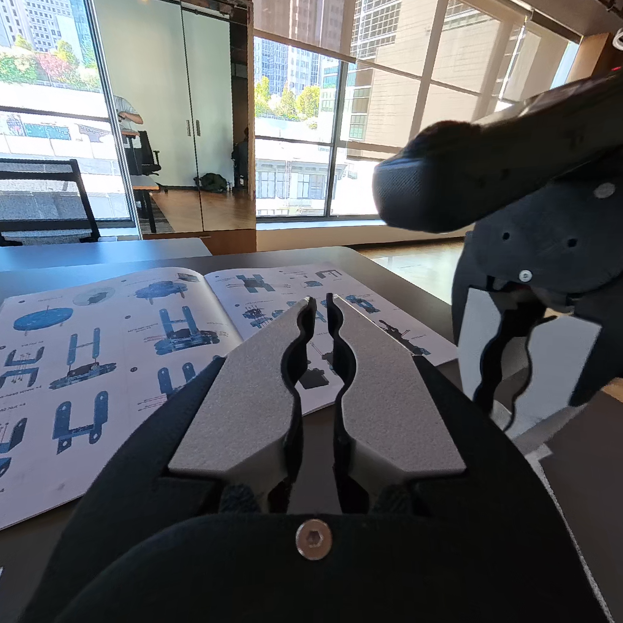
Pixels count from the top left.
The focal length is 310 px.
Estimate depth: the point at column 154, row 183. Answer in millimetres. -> Estimated at 2459 millimetres.
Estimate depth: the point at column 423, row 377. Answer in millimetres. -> Estimated at 85 millimetres.
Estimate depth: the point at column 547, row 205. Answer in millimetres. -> Estimated at 133 millimetres.
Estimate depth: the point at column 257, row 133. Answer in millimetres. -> Estimated at 3213 millimetres.
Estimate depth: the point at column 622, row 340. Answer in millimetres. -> Estimated at 117 millimetres.
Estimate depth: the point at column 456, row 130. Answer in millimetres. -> Estimated at 90 millimetres.
